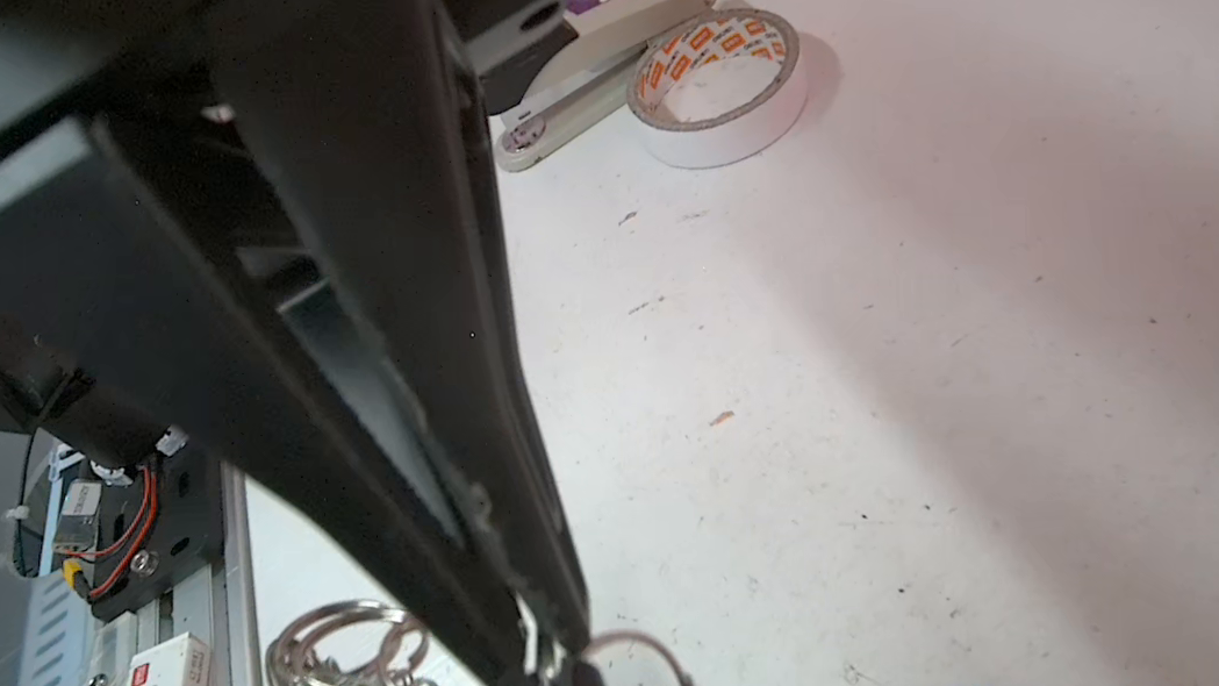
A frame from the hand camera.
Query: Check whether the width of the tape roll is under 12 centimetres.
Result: yes
